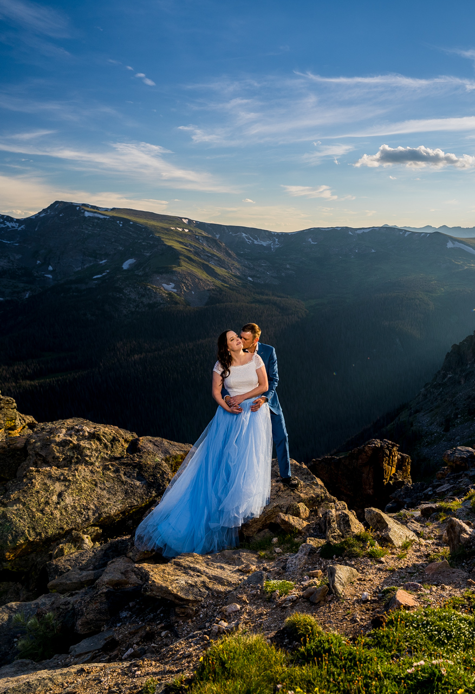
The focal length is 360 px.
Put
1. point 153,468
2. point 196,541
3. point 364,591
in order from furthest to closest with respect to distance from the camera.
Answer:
point 153,468 → point 196,541 → point 364,591

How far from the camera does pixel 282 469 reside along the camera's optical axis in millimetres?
11625

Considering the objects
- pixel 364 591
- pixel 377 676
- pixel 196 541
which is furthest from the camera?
pixel 196 541

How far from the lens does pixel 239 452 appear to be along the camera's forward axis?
9945mm

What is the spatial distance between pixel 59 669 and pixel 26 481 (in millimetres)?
6593

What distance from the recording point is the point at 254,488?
9898 mm

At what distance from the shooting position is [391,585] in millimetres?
6859

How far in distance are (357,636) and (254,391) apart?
5834 mm

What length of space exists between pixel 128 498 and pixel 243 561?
4.93 meters

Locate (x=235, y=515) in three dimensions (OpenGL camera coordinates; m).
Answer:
(-0.04, -4.45, -9.52)

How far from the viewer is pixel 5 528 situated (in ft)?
33.3

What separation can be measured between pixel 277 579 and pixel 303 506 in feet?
11.5

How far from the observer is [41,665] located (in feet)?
22.1

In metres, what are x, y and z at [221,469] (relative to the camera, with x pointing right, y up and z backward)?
(-0.42, -3.32, -9.77)

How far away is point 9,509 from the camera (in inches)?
411

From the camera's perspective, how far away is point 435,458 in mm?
69625

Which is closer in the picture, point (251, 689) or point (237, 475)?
point (251, 689)

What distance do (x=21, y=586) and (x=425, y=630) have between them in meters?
10.6

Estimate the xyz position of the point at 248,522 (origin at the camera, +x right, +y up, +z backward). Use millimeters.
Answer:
(305, -4941, -10156)

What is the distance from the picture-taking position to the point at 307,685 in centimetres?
439

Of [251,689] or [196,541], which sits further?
[196,541]

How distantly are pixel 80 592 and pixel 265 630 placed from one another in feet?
16.7

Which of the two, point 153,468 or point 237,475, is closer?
point 237,475
